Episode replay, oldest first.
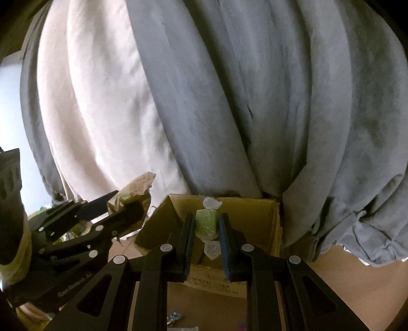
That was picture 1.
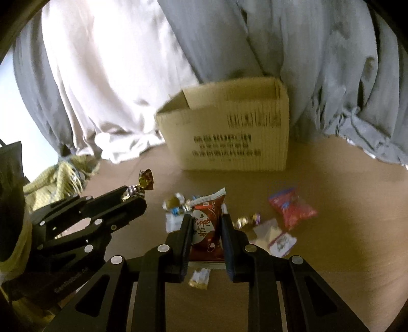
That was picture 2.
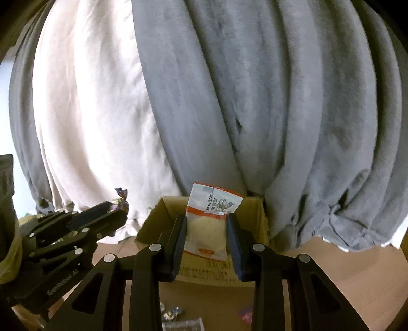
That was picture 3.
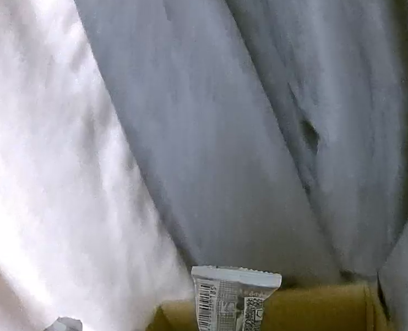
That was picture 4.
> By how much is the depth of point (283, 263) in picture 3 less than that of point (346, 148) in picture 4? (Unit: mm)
171 millimeters
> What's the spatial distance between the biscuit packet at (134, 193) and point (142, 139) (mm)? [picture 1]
~167 millimeters
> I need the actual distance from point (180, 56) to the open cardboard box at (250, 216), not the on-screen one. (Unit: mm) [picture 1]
~296 millimeters
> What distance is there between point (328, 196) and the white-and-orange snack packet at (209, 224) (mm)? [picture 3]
~322 millimeters
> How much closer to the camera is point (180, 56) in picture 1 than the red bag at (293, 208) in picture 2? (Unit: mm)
42 millimeters
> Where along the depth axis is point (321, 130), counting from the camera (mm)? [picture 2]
~250 millimeters
